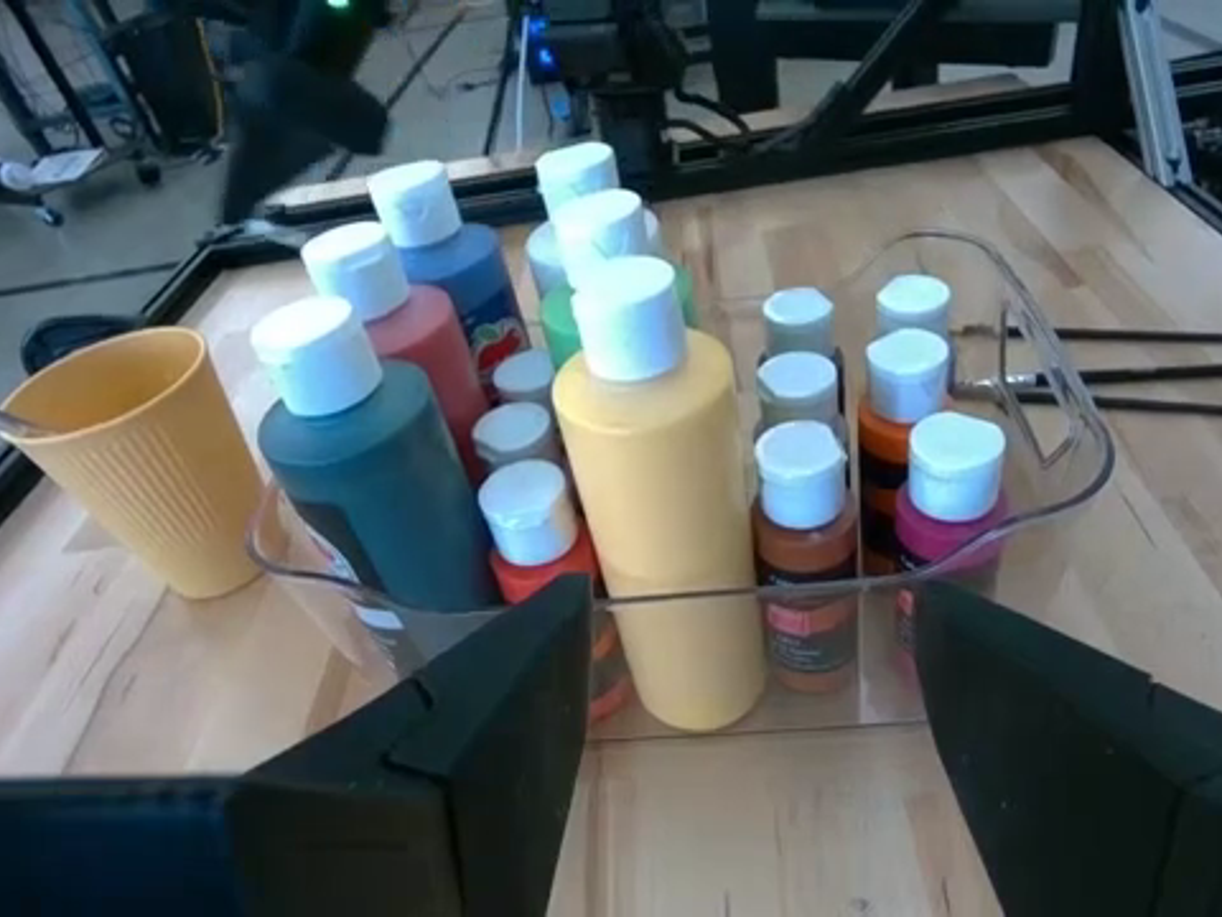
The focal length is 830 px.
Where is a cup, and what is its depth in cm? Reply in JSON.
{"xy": [148, 459], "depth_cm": 33.2}
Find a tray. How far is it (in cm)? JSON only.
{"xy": [996, 347], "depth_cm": 44.6}
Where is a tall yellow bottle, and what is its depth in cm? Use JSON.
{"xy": [647, 403], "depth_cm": 20.7}
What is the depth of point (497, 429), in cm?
27.5
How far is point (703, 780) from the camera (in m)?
0.280
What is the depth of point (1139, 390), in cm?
40.1
